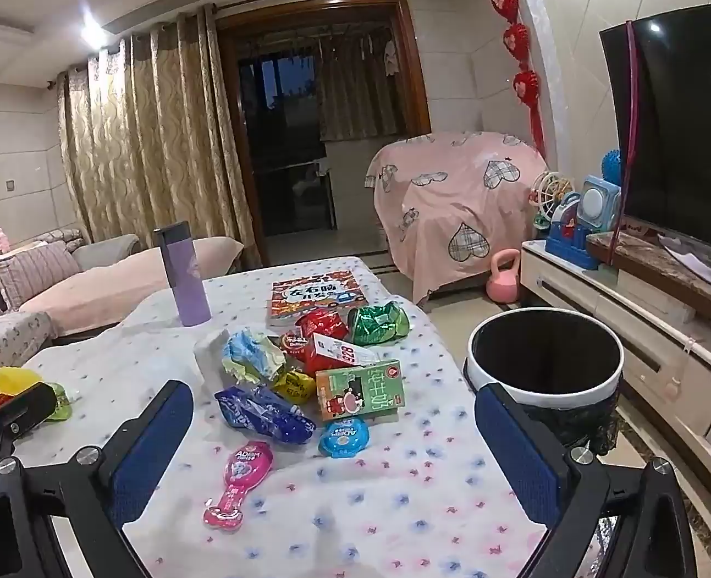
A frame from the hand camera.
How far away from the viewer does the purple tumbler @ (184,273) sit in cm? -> 55.5 cm from the camera.
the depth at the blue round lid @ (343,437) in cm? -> It's roughly 29.0 cm from the lens.
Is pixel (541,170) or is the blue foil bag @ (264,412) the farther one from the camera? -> The farther one is pixel (541,170).
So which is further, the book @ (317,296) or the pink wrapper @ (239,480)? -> Looks like the book.
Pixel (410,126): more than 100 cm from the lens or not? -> Yes.
